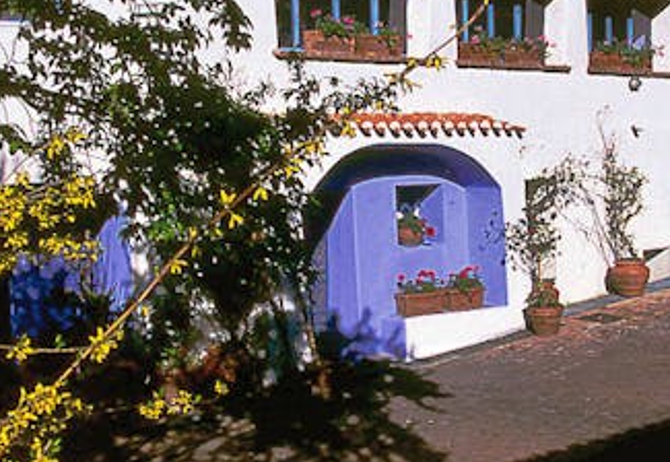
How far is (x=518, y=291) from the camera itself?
1205 cm

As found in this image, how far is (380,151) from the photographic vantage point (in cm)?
1098

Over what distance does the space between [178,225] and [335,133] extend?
2218 mm

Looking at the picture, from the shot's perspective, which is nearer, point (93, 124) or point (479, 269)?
point (93, 124)

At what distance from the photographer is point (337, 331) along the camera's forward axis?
35.8ft

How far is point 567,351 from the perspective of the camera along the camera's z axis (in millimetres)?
10622

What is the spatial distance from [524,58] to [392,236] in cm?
423

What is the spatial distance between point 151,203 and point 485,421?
4549 millimetres

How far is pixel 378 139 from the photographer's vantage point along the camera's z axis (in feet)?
32.5

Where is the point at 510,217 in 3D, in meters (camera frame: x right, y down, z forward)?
(2.71, -0.23, 11.82)

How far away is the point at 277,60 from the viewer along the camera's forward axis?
31.4ft

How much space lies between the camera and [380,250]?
11.1 m

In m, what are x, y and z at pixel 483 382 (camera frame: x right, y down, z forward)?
(1.76, 1.81, 9.28)

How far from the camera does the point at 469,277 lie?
11.7 meters

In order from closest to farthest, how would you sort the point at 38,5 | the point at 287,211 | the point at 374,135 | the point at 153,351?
the point at 38,5 → the point at 287,211 → the point at 153,351 → the point at 374,135

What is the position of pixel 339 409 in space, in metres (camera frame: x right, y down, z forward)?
(0.02, 1.93, 8.27)

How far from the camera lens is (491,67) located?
12.2 m

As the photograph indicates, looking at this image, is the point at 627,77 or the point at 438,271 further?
the point at 627,77

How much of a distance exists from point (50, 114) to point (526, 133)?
9.75 m

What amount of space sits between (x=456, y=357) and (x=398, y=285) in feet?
4.58

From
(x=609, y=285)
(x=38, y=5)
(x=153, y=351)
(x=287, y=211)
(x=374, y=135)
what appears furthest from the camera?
(x=609, y=285)

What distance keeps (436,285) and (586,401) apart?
3.46 metres

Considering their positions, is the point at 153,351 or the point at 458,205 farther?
the point at 458,205
